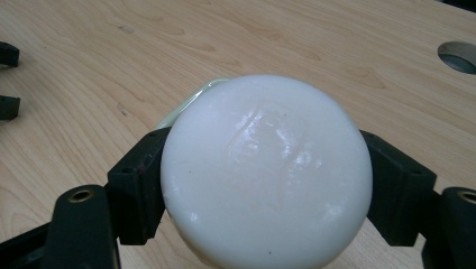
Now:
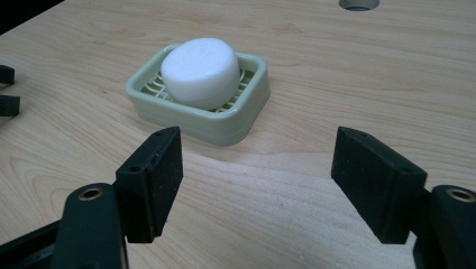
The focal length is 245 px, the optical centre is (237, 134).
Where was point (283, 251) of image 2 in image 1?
out of view
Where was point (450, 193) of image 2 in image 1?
on the gripper
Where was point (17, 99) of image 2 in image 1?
[16, 101]
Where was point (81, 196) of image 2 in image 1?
on the gripper
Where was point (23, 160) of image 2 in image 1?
[12, 195]
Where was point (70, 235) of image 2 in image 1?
on the gripper
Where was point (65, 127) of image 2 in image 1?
[70, 156]
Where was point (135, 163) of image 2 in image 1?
on the gripper
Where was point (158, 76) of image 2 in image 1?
hidden
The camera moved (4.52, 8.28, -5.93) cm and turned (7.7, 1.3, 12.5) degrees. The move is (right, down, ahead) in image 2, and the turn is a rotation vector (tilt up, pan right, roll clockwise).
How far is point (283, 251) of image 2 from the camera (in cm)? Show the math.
Same point in image 1: out of view, so can't triangulate
Estimated depth ≈ 15.0 cm
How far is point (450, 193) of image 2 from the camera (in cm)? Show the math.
Same point in image 1: it moves with the camera, so can't triangulate
Estimated depth ≈ 6.3 cm
